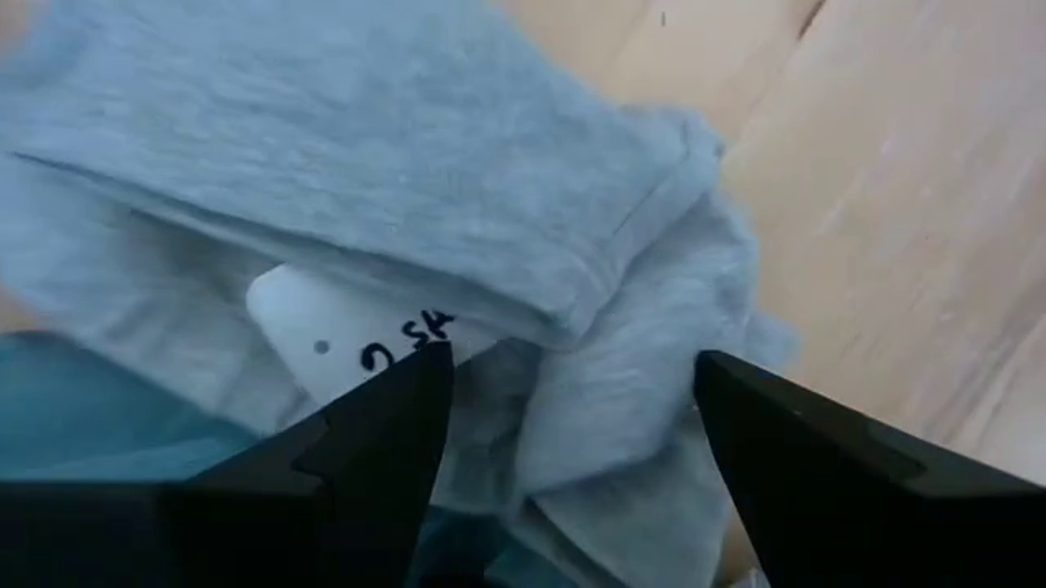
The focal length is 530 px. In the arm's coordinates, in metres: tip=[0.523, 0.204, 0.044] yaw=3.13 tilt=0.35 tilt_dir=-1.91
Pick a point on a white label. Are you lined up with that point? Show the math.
White label: pixel (353, 342)
Spot straight below the gripper: (571, 386)
Error right in the image ≈ -0.043 m
Error up in the image ≈ 0.010 m
Image right, in the arm's axes = (cos(yaw), sin(yaw)) = (cos(3.13), sin(3.13)) = (-1.000, 0.012)
Image up, in the arm's axes = (-sin(yaw), cos(yaw)) = (-0.012, -1.000)
Move = error right * image right + error up * image up = -0.043 * (-1.000, 0.012) + 0.010 * (-0.012, -1.000) = (0.043, -0.011) m
New position = tip + move = (0.523, 0.204) + (0.043, -0.011) = (0.566, 0.193) m
Length of the move = sqrt(0.043^2 + (-0.011)^2) = 0.044 m
Lined up (within 0.02 m)? 0.044 >= 0.02, so no
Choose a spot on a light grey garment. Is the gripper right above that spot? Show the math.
Light grey garment: pixel (409, 147)
Spot straight below the gripper: (571, 386)
Error right in the image ≈ -0.032 m
Error up in the image ≈ 0.045 m
Image right, in the arm's axes = (cos(yaw), sin(yaw)) = (cos(3.13), sin(3.13)) = (-1.000, 0.012)
Image up, in the arm's axes = (-sin(yaw), cos(yaw)) = (-0.012, -1.000)
Move = error right * image right + error up * image up = -0.032 * (-1.000, 0.012) + 0.045 * (-0.012, -1.000) = (0.031, -0.045) m
New position = tip + move = (0.523, 0.204) + (0.031, -0.045) = (0.554, 0.159) m
Length of the move = sqrt(0.031^2 + (-0.045)^2) = 0.055 m
Lined up (within 0.02 m)? 0.055 >= 0.02, so no
